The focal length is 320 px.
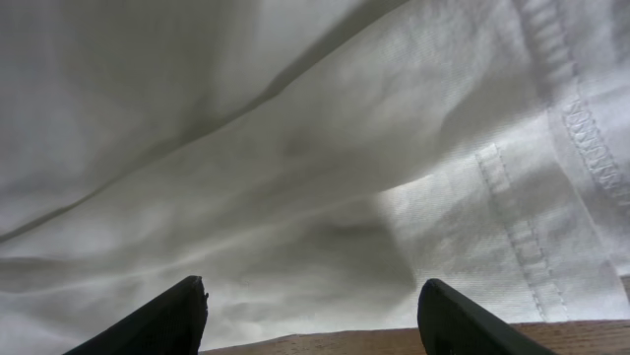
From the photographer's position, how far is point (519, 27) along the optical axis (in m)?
0.092

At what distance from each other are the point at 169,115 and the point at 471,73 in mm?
124

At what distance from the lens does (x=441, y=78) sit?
102 mm

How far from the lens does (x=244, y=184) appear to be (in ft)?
0.470

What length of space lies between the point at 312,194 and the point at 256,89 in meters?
0.048

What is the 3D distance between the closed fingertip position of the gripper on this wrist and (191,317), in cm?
3.4

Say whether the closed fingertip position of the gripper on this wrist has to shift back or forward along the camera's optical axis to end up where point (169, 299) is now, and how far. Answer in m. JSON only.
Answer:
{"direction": "back", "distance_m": 0.019}

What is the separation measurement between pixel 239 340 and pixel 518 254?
143mm

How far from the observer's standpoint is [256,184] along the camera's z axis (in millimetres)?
141

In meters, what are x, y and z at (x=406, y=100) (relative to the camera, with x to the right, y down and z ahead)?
(0.032, -0.026, 0.108)

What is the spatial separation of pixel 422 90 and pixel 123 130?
0.142 meters

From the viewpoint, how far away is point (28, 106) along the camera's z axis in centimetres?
17.8

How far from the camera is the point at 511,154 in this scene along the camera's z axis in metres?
0.103

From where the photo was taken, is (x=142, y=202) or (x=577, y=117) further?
(x=142, y=202)

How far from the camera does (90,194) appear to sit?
7.21 inches

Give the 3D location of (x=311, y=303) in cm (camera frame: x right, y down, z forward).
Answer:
(0.0, 5.9, 15.0)

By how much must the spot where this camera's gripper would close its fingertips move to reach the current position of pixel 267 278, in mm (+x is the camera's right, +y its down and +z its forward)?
(-22, 15, 60)

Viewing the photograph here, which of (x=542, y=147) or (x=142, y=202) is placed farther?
(x=142, y=202)

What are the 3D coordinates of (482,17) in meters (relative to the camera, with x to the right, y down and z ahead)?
(0.051, -0.047, 0.095)

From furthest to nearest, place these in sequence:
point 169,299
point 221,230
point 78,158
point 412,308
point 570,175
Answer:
point 78,158, point 221,230, point 412,308, point 570,175, point 169,299

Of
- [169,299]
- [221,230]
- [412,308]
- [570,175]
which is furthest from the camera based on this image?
[221,230]

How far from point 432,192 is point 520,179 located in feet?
0.091

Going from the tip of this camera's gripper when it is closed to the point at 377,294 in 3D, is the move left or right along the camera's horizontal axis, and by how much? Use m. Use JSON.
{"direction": "right", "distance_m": 0.028}

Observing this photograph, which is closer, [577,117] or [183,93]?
[577,117]

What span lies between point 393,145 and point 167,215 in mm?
120

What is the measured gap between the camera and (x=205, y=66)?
13.2 cm

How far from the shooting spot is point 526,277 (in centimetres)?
11.3
